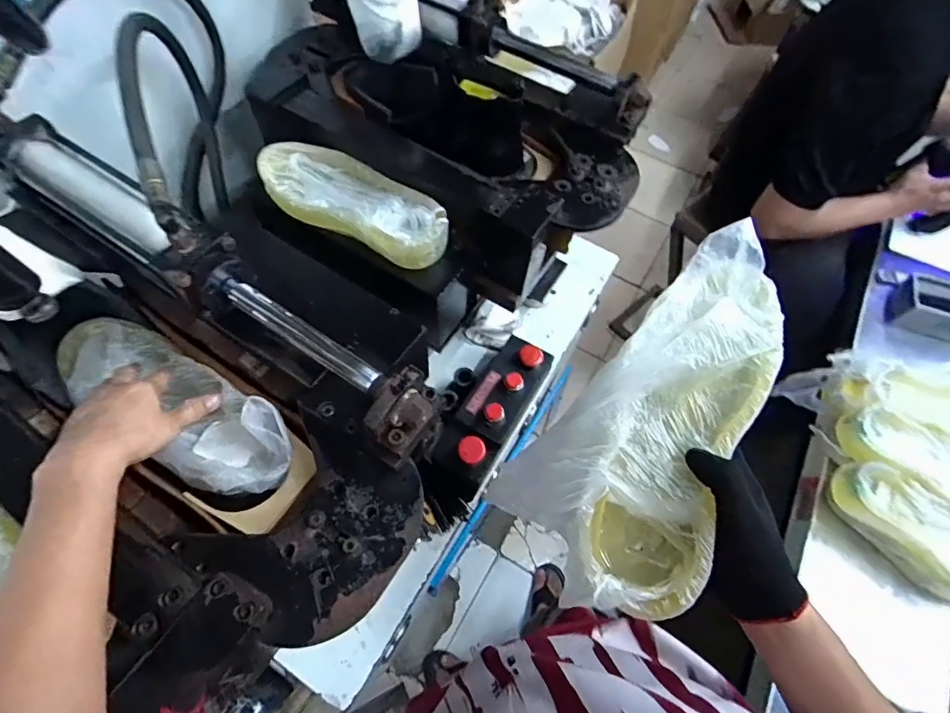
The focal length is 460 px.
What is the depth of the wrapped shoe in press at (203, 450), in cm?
51.4
